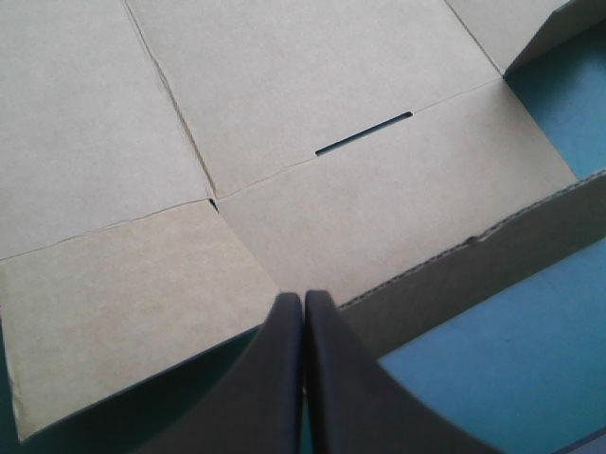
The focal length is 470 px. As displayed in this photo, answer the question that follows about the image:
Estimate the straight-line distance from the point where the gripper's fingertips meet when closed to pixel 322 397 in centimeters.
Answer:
4.7

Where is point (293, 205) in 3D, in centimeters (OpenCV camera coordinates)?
(-0.3, 0.1, 24.2)

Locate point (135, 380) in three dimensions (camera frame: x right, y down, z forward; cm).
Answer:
(-5.6, 6.1, 16.2)

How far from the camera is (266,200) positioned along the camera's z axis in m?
0.242

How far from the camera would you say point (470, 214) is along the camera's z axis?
0.244 metres

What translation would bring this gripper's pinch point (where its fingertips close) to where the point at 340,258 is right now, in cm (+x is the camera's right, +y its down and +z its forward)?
(1.9, -0.4, 11.4)

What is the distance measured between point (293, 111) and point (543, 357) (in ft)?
0.575

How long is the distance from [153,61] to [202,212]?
0.096 meters

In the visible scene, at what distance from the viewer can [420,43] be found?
0.276 m

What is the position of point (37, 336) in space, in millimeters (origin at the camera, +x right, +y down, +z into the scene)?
(-96, 49, 175)

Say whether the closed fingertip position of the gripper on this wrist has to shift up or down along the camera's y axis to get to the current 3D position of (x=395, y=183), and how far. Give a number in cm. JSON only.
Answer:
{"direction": "up", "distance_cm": 4.2}

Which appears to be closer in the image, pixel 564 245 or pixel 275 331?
pixel 275 331

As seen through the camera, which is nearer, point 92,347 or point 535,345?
point 92,347

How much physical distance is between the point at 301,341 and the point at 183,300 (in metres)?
0.101

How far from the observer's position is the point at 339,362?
3.25 inches

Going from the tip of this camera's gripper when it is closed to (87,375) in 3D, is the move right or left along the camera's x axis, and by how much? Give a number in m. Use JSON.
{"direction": "left", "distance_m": 0.075}

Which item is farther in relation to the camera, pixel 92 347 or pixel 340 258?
pixel 340 258

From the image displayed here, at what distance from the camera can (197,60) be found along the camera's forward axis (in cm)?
26.7

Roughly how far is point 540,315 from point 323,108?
152 mm

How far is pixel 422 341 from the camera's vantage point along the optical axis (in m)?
0.222

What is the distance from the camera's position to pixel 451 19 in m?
0.282

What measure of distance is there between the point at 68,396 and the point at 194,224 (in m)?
0.092

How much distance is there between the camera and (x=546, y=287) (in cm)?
23.3

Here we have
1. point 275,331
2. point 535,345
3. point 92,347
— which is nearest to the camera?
point 275,331

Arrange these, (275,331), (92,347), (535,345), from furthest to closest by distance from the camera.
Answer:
(535,345), (92,347), (275,331)

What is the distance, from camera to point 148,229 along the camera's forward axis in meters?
0.226

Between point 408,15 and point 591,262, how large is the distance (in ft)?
0.557
